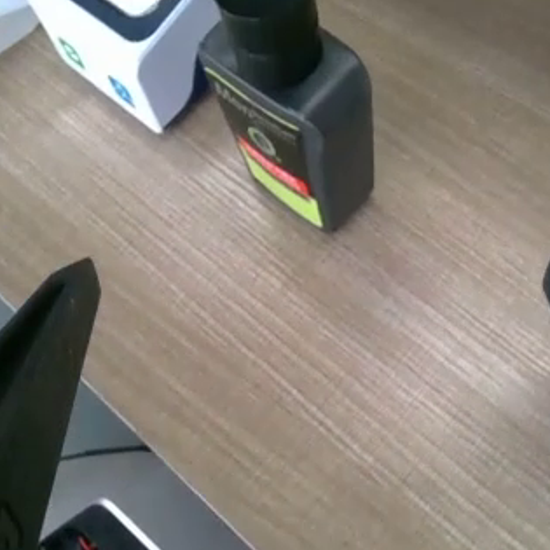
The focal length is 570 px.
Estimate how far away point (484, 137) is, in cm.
29.7
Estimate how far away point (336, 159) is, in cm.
23.1
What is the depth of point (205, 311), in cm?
29.5
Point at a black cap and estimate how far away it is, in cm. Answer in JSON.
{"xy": [269, 60], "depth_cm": 19.1}
